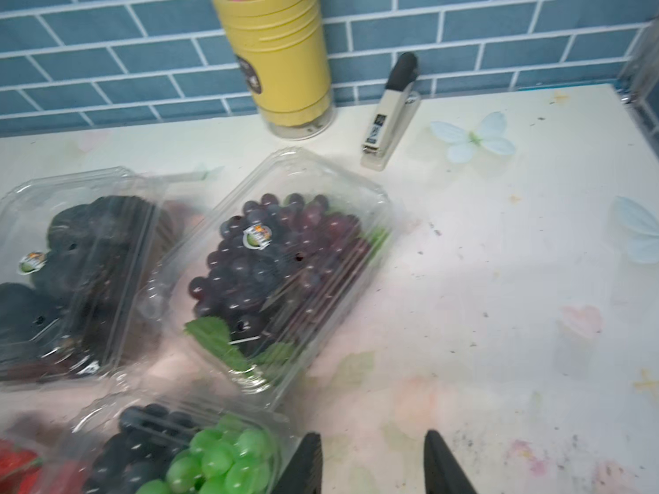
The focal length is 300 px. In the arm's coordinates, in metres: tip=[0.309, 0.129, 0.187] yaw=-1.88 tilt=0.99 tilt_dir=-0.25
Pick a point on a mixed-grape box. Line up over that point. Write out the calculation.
Mixed-grape box: pixel (192, 466)
Where the gripper would land: (386, 453)
Offset right in the image: about -0.120 m
Offset up in the image: about -0.009 m
Image right, in the arm's axes = (cos(yaw), sin(yaw)) = (cos(-1.88), sin(-1.88)) = (-0.304, -0.953)
Image up, in the arm's axes = (-sin(yaw), cos(yaw)) = (0.953, -0.304)
Move = offset right * image right + offset up * image up = -0.120 * (-0.304, -0.953) + (-0.009) * (0.953, -0.304) = (0.028, 0.117) m
Target = tip + move = (0.309, 0.129) + (0.028, 0.117) = (0.337, 0.246) m
Distance to move = sqrt(0.028^2 + 0.117^2) = 0.120 m
Lined up before the move (within 0.02 m)? 0.120 >= 0.02, so no
